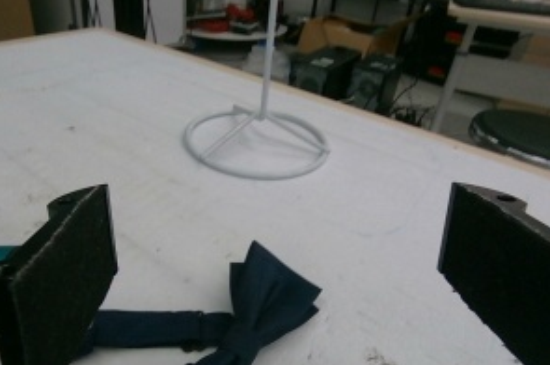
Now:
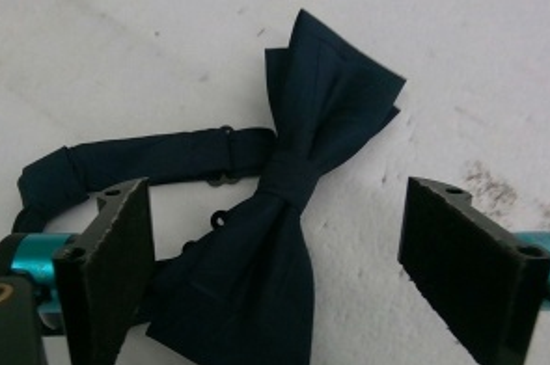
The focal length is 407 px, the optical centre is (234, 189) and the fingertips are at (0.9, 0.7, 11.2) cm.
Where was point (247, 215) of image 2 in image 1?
out of view
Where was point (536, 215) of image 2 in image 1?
out of view
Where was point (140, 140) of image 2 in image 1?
[135, 313]
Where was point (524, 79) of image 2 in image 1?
[402, 296]
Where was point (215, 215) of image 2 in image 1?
out of view
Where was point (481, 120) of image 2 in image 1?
[376, 321]
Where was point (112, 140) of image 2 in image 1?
[115, 310]
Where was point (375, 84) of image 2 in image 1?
[300, 290]
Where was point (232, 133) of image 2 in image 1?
[202, 315]
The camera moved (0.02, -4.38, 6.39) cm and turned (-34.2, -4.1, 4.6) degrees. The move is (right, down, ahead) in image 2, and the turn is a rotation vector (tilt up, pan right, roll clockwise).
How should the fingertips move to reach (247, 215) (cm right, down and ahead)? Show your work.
In image 1: out of view, so can't triangulate
Estimated depth ≈ 12.1 cm
Right of the camera = (x − centre x) × depth ÷ focal length = (247 − 234) × 12.1 ÷ 407 = 0.4 cm
Down from the camera = (y − centre y) × depth ÷ focal length = (215 − 189) × 12.1 ÷ 407 = 0.8 cm
From the fingertips = (right, down, depth) − fingertips = (0.4, 0.8, 12.1) − (0.9, 0.7, 11.2) = (-0.5, 0.1, 0.9) cm
Would the fingertips close on that exact spot? maybe
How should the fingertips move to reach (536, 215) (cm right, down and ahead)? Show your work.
In image 1: out of view, so can't triangulate
Estimated depth ≈ 13.9 cm
Right of the camera = (x − centre x) × depth ÷ focal length = (536 − 234) × 13.9 ÷ 407 = 10.3 cm
Down from the camera = (y − centre y) × depth ÷ focal length = (215 − 189) × 13.9 ÷ 407 = 0.9 cm
From the fingertips = (right, down, depth) − fingertips = (10.3, 0.9, 13.9) − (0.9, 0.7, 11.2) = (9.4, 0.2, 2.7) cm
Would the fingertips close on that exact spot? no
